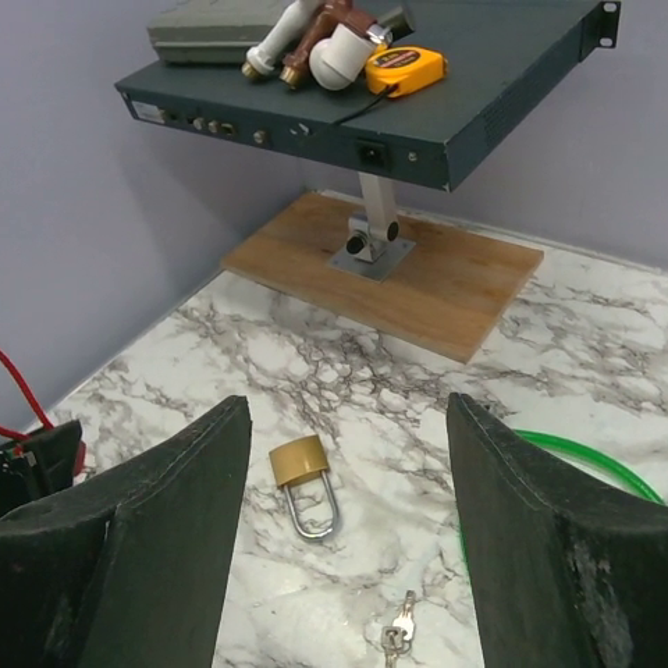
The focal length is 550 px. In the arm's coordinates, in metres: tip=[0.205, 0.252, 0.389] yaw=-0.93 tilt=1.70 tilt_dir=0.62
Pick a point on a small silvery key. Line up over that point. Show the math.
Small silvery key: pixel (398, 633)
Going straight down, the gripper lands: below the image
Gap right in the image ~ -0.035 m
Gap up in the image ~ 0.071 m
Image right, in the arm's axes = (cos(yaw), sin(yaw)) = (cos(-0.93), sin(-0.93)) = (0.598, -0.802)
Image up, in the arm's axes = (-sin(yaw), cos(yaw)) = (0.802, 0.598)
Move = gap right * image right + gap up * image up = -0.035 * (0.598, -0.802) + 0.071 * (0.802, 0.598) = (0.036, 0.071) m
Goal = tip + move = (0.205, 0.252) + (0.036, 0.071) = (0.241, 0.323) m
Distance to move = sqrt(0.036**2 + 0.071**2) = 0.080 m
Lined up to begin with (within 0.02 m)? 0.080 >= 0.02, so no
